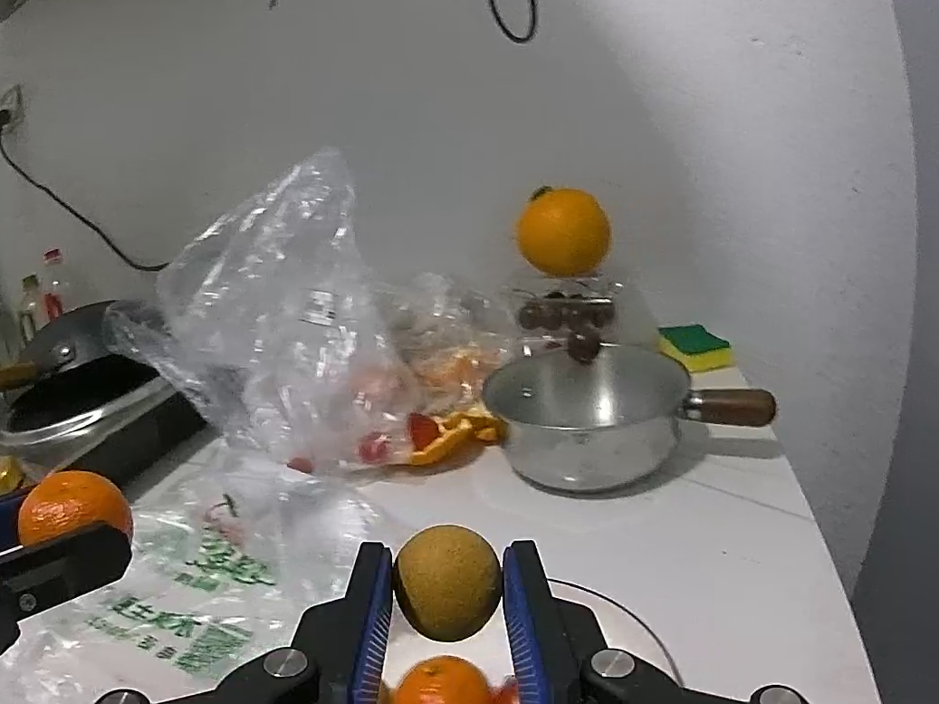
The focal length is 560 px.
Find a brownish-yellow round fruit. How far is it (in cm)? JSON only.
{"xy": [448, 583], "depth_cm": 11.4}
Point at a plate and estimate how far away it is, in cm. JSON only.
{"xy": [644, 633], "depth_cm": 24.2}
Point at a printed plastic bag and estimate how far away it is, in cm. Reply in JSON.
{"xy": [182, 597], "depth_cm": 36.2}
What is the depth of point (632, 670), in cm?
7.6
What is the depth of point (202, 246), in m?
0.421
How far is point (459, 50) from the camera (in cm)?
57.4
